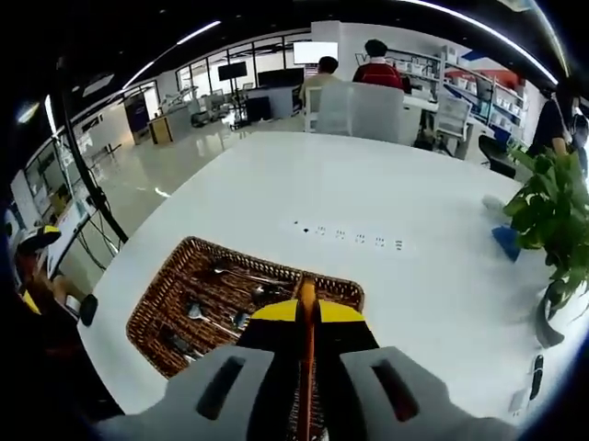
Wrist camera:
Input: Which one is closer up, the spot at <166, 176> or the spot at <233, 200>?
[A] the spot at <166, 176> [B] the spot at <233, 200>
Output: B
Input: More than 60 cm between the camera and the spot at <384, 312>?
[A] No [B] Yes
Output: A
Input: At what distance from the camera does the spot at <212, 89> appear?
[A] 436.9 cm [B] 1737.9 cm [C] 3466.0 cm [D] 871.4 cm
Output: A
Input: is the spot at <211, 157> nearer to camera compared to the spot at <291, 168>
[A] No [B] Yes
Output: A
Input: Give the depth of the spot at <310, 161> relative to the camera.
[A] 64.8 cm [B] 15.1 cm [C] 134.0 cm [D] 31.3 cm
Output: A
